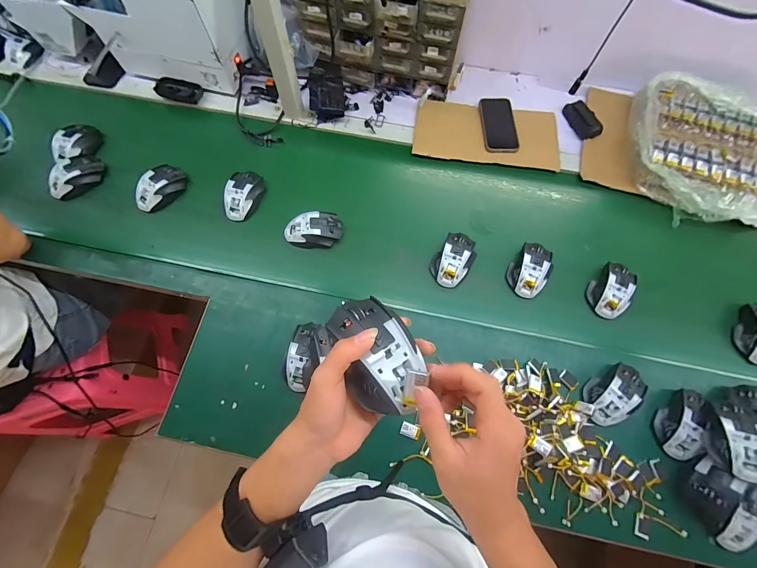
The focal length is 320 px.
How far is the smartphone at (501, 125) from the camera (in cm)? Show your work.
Edge pixels: (493, 98), (503, 152)
True size parallel to the image plane ≈ 13.0 cm
Size in pixels = √((503 - 493)² + (152 - 98)²) = 55 px
Distance = focal length · true size / size in pixels = 320 · 13.0 / 55 = 75.6 cm
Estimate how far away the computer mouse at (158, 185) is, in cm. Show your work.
Edge pixels: (135, 188), (186, 188)
True size parallel to the image plane ≈ 11.2 cm
Size in pixels = 186 - 135 = 51 px
Distance = focal length · true size / size in pixels = 320 · 11.2 / 51 = 70.3 cm
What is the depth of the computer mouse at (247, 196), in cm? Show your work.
Edge pixels: (242, 171), (242, 221)
True size parallel to the image plane ≈ 10.7 cm
Size in pixels = 221 - 171 = 50 px
Distance = focal length · true size / size in pixels = 320 · 10.7 / 50 = 68.5 cm
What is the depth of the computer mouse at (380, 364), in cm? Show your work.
Edge pixels: (359, 299), (400, 415)
True size parallel to the image plane ≈ 11.2 cm
Size in pixels = √((400 - 359)² + (415 - 299)²) = 123 px
Distance = focal length · true size / size in pixels = 320 · 11.2 / 123 = 29.1 cm
